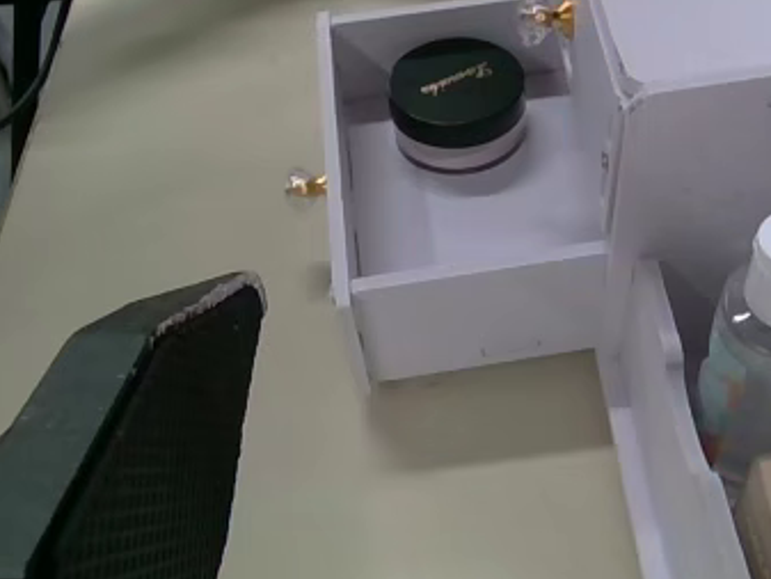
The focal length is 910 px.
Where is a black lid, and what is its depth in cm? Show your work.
Location: (456, 92)
Opposite edges: (390, 92), (522, 92)
Size in pixels = 522 - 390 = 132 px
Actual size ~ 5.0 cm
Depth = focal length * actual size / size in pixels = 910 * 5.0 / 132 = 34.5 cm
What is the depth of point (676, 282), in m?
0.267
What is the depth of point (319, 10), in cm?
45.2
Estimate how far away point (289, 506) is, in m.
0.274
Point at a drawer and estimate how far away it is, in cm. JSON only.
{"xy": [460, 271], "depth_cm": 26.4}
